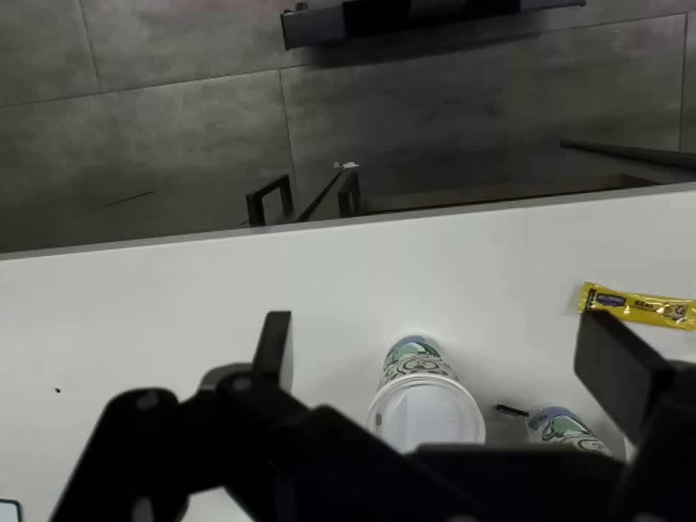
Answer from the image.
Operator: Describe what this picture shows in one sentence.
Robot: A black gripper is held over a white table with patterned paper cups and a yellow packet on it, and a grey tiled floor lies beyond the table's edge.
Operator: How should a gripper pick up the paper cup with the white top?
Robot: Grip it gently around its sides and keep it upright, so it isn't crushed or spilled.
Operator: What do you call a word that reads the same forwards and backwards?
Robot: A word that reads the same in both directions is called a palindrome.
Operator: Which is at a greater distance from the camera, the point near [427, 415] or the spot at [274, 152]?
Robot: The spot at [274, 152].
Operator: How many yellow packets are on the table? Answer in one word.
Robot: One
